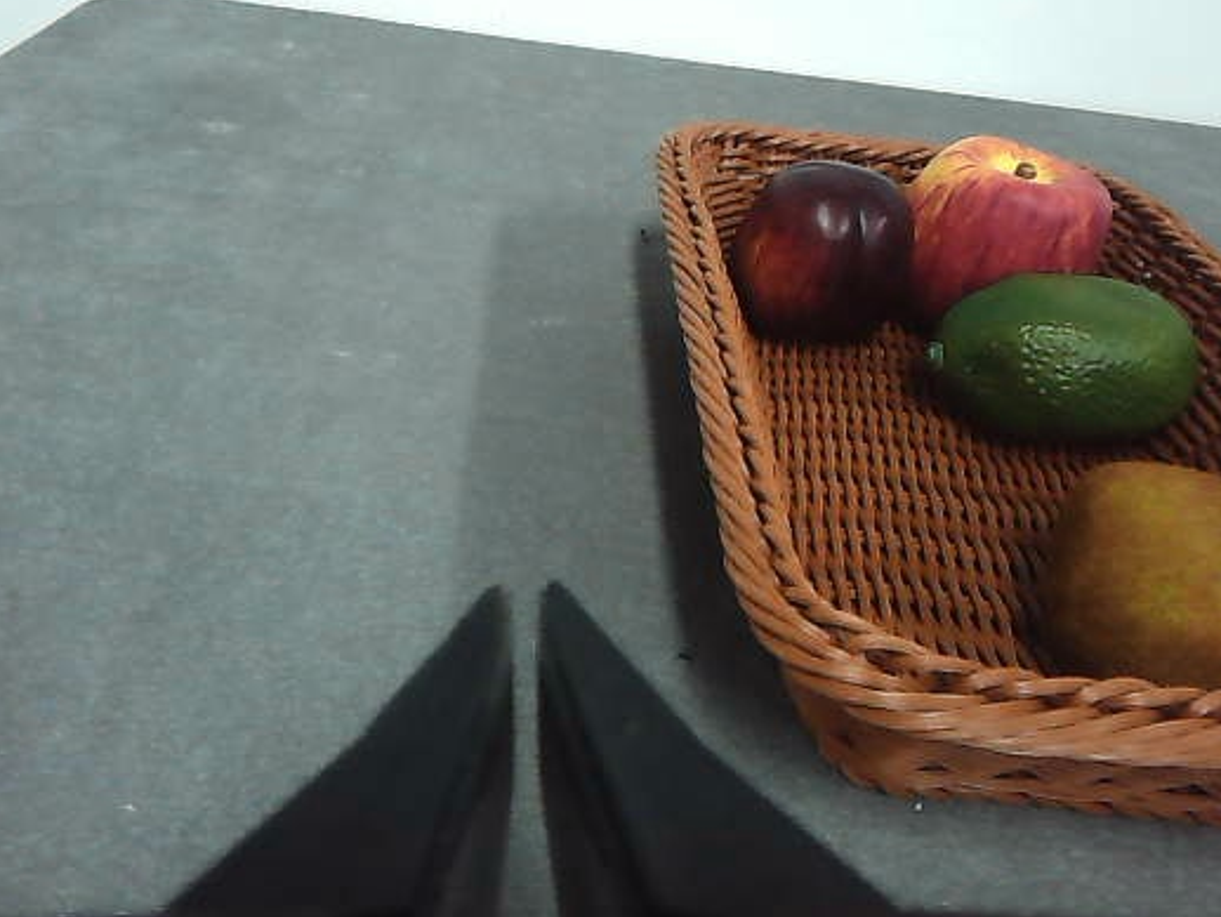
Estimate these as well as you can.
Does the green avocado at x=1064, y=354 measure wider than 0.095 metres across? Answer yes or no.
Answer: No
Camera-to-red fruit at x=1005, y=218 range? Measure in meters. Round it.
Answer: About 0.36 metres
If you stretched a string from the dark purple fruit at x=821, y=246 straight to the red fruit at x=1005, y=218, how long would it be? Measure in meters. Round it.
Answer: About 0.06 metres
